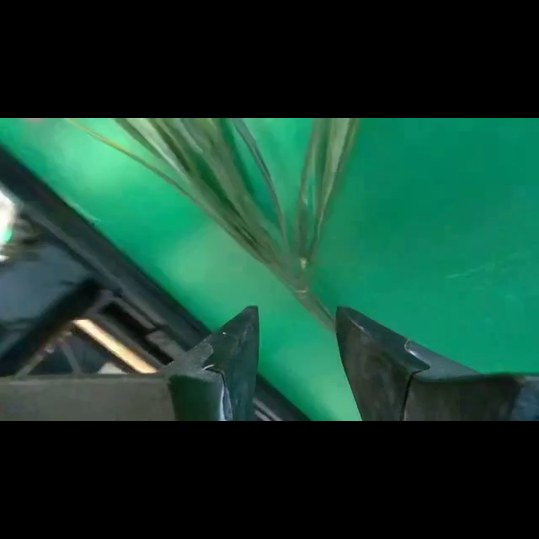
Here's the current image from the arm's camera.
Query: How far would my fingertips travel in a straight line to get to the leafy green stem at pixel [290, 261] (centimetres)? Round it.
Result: 4 centimetres
